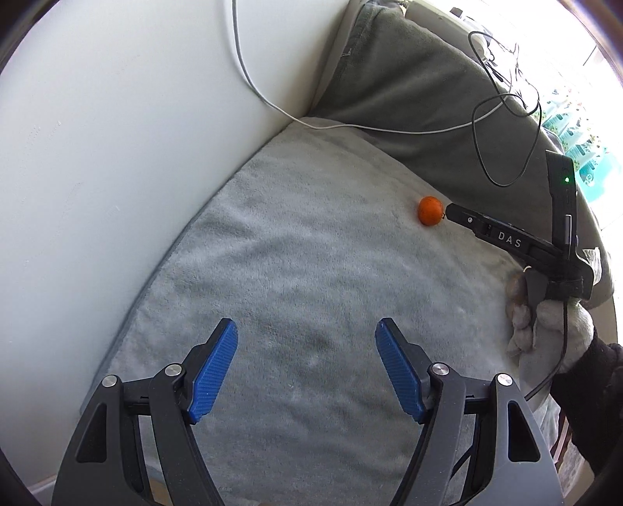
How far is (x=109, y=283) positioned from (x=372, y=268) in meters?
0.23

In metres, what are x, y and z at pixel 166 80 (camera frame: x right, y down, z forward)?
(-0.075, -0.095, 0.084)

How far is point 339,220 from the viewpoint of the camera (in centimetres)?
24.2

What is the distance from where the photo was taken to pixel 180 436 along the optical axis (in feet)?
0.14

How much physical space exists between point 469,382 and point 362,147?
0.30 meters

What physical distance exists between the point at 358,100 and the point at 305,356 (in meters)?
0.34

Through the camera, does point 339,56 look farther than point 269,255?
Yes

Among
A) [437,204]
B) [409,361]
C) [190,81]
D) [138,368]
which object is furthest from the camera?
[437,204]

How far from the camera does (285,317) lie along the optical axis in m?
0.19

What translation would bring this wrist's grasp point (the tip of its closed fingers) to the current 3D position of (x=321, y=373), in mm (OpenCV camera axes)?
(11, 58, 47)

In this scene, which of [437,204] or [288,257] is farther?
[437,204]

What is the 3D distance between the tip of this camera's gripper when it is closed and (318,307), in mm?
71

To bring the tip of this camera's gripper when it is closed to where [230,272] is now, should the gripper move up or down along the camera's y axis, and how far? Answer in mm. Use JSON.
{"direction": "up", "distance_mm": 23}

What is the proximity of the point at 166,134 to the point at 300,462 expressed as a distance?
25.7 cm

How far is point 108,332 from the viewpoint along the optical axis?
0.447 ft

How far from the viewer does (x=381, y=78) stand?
0.795ft

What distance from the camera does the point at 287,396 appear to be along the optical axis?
16.4 cm

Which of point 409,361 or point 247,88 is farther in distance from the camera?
point 247,88

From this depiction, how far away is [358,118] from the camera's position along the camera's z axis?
312 mm

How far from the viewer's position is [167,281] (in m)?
0.17

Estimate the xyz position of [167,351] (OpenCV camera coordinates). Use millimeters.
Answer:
(-109, 72, 153)

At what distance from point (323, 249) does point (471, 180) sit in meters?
0.28

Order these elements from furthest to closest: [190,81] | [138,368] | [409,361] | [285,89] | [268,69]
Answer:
[285,89]
[268,69]
[138,368]
[190,81]
[409,361]

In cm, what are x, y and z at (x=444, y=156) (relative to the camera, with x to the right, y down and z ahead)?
(21.1, -15.7, 30.0)

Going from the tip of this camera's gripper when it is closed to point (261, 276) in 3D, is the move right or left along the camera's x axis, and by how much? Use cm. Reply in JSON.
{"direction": "left", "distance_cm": 3.8}

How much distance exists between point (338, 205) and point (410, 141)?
18.5 cm

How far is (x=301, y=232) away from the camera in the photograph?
22.5 centimetres
